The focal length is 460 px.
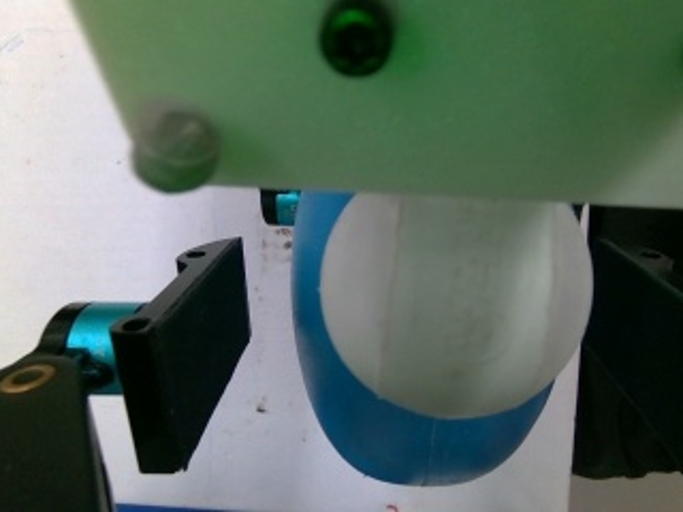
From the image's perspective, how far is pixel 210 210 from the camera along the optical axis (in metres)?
0.381

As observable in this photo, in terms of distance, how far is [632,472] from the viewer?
1.343ft

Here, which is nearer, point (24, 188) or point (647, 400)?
point (647, 400)

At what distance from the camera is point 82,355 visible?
0.096m

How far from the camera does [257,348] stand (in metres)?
0.382

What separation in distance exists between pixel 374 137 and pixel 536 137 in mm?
15

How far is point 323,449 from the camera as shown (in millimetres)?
381

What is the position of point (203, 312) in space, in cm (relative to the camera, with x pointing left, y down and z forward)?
(3.1, 1.3, 10.7)

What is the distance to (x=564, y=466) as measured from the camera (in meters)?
0.372

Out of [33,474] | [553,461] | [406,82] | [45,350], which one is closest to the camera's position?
[406,82]

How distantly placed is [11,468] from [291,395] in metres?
0.329

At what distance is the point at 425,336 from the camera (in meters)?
0.075

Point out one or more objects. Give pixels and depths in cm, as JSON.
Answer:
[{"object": "white cap", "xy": [447, 310], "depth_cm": 7.4}]

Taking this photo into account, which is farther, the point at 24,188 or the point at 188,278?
the point at 24,188

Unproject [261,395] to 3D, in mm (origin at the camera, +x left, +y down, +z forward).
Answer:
(64, 114, 383)

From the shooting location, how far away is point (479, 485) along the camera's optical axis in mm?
375

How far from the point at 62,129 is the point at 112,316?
0.353m

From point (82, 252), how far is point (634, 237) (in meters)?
0.446
